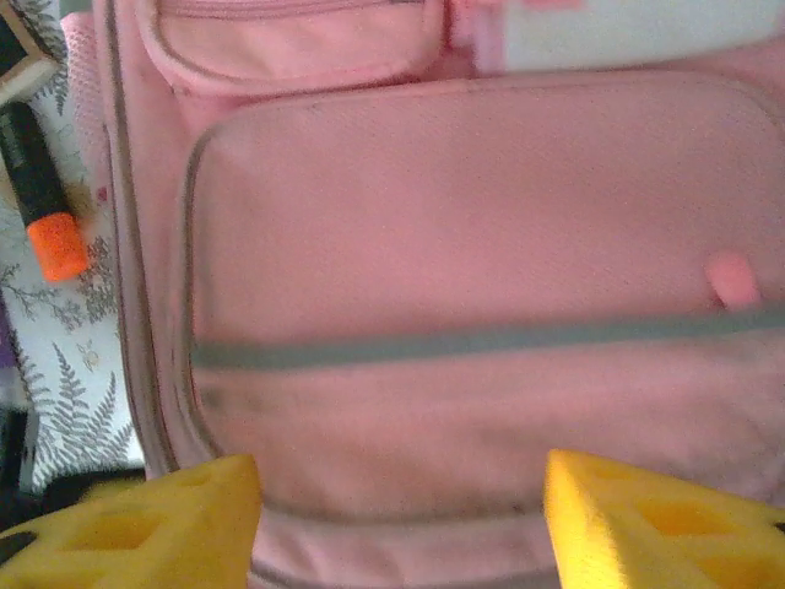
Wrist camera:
**Question:** Moving the student bag located at 466,246 horizontally to reach the black marker located at 37,184: right or left?
A. left
B. right
**Answer:** A.

**Question:** To end up at the student bag located at 466,246, does the black marker located at 37,184 have to move farther from the camera or closer to it?
A. farther
B. closer
**Answer:** B.

